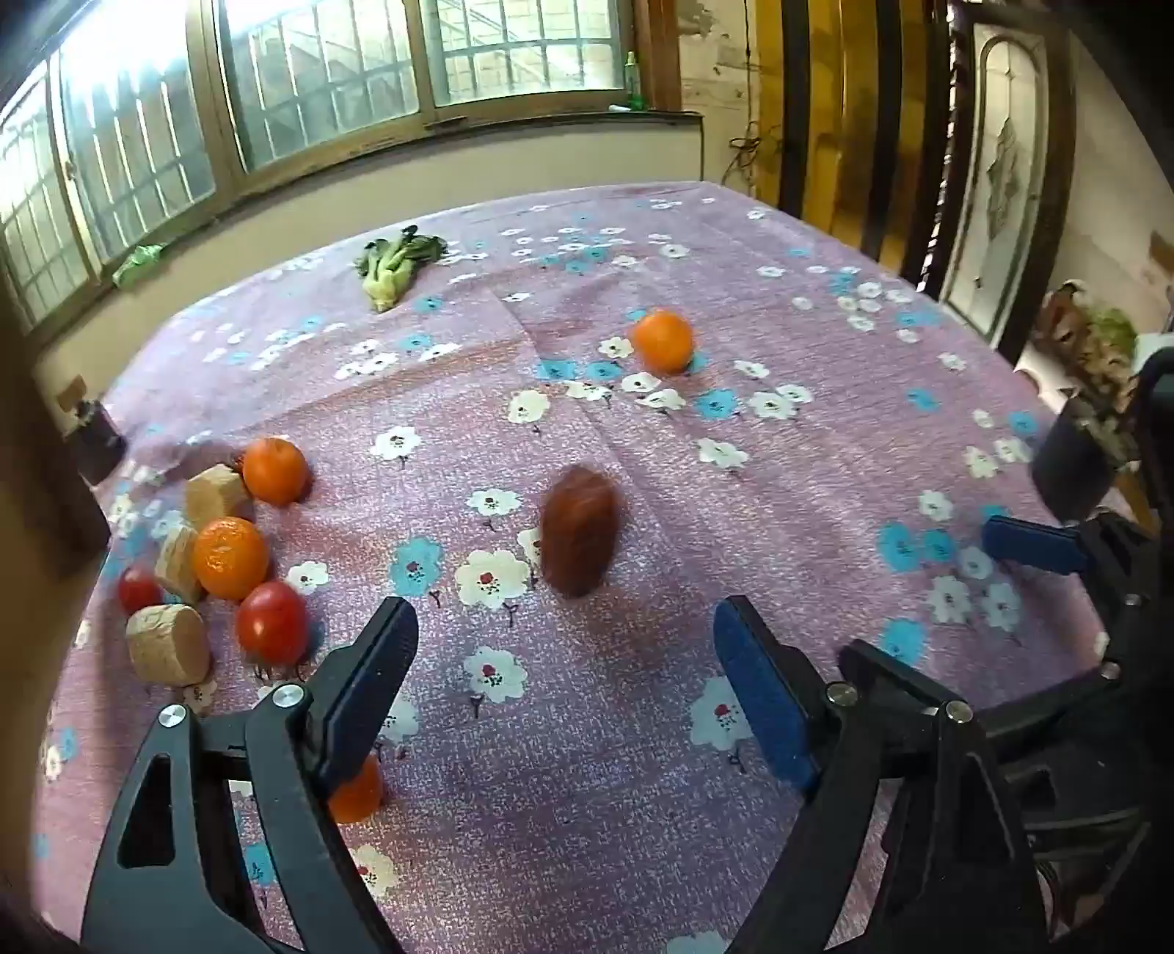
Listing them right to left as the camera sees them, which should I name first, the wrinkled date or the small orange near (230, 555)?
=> The wrinkled date
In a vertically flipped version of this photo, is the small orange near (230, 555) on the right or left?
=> Left
